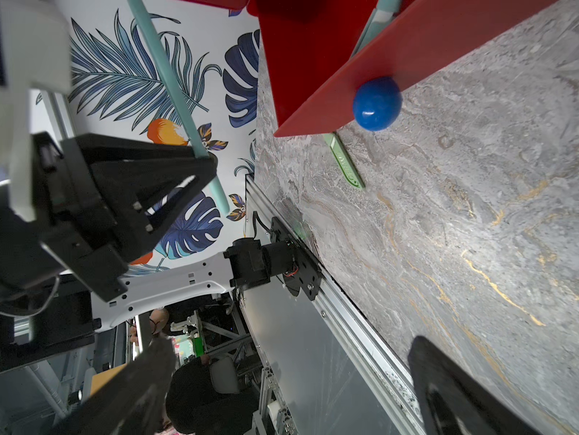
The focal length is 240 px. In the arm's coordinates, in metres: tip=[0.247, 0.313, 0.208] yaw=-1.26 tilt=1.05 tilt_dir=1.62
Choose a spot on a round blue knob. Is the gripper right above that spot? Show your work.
Round blue knob: at (377, 105)
Going straight down, the gripper lands at: (512, 249)
Error right in the image ≈ -0.042 m
Error up in the image ≈ 0.096 m
Image right, in the arm's axes = (cos(yaw), sin(yaw)) = (cos(-1.26), sin(-1.26)) = (0.306, -0.952)
Image up, in the arm's axes = (-sin(yaw), cos(yaw)) = (0.952, 0.306)
Move = error right × image right + error up × image up = -0.042 × (0.306, -0.952) + 0.096 × (0.952, 0.306) = (0.079, 0.069) m
New position = tip + move = (0.247, 0.313) + (0.079, 0.069) = (0.326, 0.382) m
Distance to move = √(0.079² + 0.069²) = 0.105 m
Lined up (within 0.02 m)? 0.105 ≥ 0.02, so no
